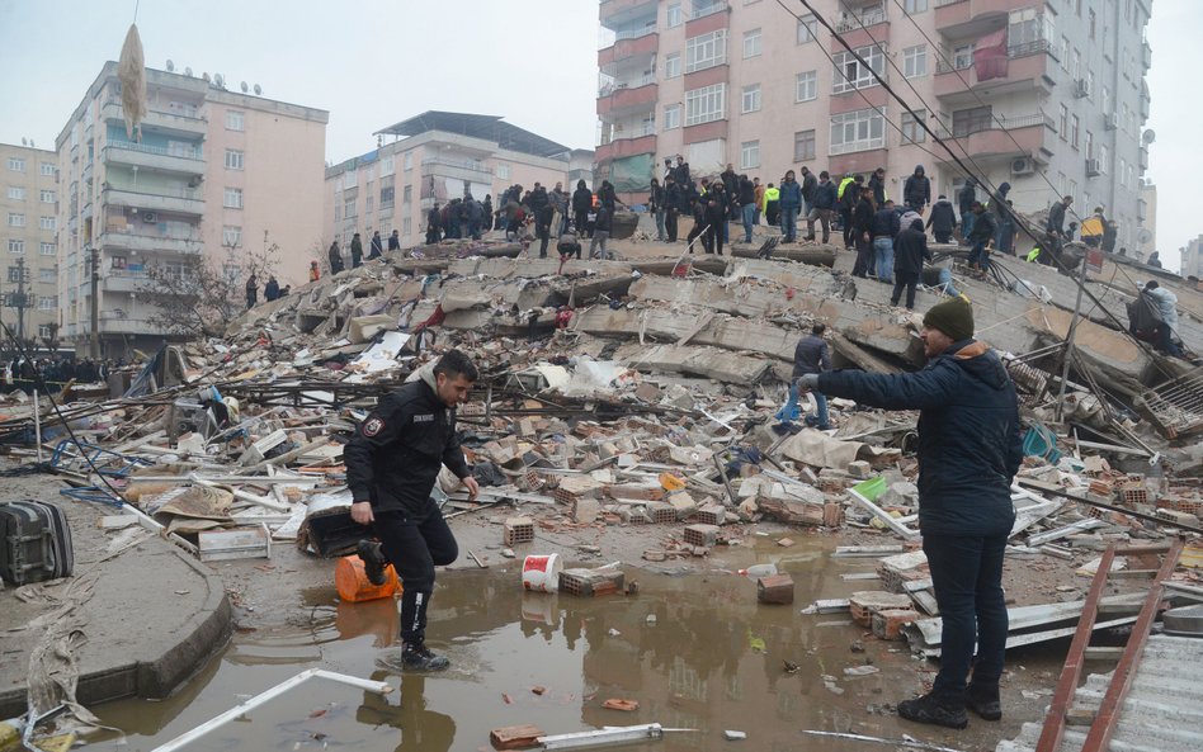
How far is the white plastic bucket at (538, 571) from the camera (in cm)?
571.5
